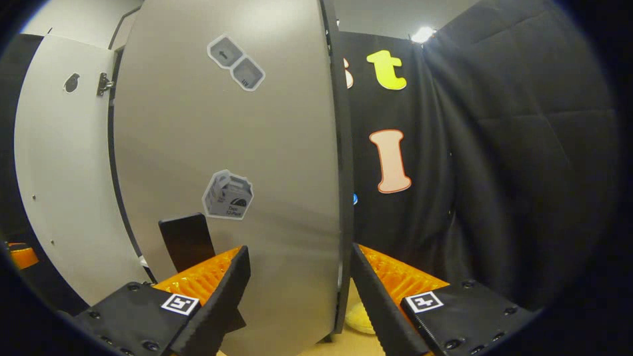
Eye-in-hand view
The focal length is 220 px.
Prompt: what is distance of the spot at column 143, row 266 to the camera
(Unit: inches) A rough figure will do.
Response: 13 inches

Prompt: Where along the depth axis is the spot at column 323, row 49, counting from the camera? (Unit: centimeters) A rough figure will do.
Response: 24 centimeters

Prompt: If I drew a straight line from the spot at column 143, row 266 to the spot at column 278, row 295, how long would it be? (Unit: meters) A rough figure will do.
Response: 0.35 meters

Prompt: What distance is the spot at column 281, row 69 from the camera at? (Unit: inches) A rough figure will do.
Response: 9 inches

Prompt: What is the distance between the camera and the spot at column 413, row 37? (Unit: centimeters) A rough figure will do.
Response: 100 centimeters

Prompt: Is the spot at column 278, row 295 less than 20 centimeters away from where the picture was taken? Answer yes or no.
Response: no

